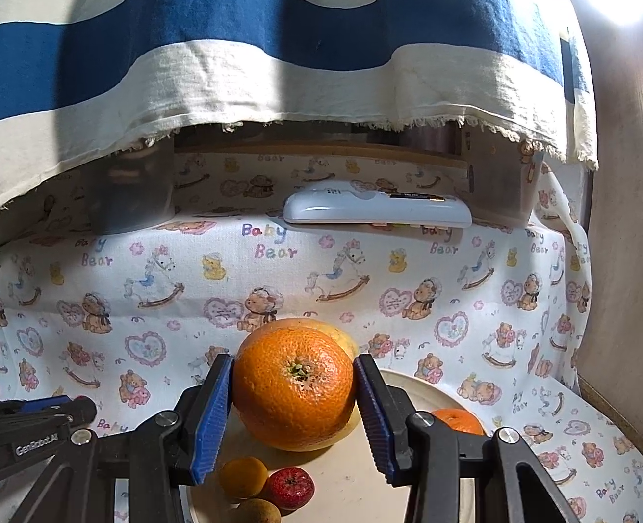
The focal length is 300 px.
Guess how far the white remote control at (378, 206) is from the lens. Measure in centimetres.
20.0 cm
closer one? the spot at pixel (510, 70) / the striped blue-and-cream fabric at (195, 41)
the striped blue-and-cream fabric at (195, 41)
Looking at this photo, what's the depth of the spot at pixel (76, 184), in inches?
10.1 in
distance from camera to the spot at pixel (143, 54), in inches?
4.1 in
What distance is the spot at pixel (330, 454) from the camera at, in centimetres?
17.2 cm
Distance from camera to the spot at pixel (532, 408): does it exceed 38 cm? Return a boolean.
false
